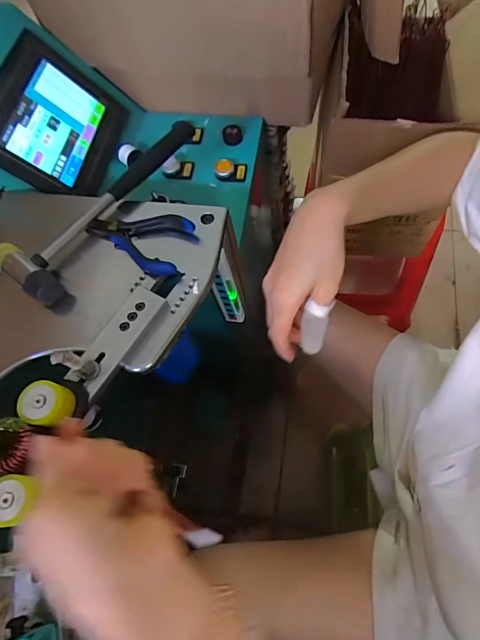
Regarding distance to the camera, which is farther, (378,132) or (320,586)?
(378,132)

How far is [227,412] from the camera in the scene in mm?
1008

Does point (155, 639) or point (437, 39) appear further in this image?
point (437, 39)

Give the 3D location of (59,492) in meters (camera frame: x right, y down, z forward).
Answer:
(-0.097, 0.095, 0.213)

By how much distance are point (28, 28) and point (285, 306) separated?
0.509m

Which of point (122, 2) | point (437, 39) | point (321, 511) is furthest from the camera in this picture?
point (321, 511)

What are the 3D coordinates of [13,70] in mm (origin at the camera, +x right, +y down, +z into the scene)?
(-275, -304, 504)

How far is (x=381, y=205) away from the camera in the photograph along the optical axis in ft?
1.203

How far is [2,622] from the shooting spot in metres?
0.261

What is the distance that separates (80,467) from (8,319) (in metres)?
0.257

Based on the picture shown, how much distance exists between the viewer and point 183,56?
51.4 centimetres

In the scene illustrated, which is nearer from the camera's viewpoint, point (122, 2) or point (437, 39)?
point (122, 2)

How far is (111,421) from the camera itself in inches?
36.87

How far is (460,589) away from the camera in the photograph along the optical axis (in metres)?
0.305

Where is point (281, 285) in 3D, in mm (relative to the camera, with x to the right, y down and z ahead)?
(38, -30, 337)

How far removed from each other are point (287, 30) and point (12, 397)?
1.751 ft

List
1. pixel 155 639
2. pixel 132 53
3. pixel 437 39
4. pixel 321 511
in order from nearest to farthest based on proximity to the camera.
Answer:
pixel 155 639
pixel 132 53
pixel 437 39
pixel 321 511

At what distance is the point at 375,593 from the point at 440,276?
107.3 cm

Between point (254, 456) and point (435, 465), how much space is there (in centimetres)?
69.6

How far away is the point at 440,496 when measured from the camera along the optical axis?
0.332 metres

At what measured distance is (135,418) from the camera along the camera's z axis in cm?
95.6

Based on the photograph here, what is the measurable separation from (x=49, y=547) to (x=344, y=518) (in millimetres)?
969

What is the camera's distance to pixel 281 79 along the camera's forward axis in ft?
1.740
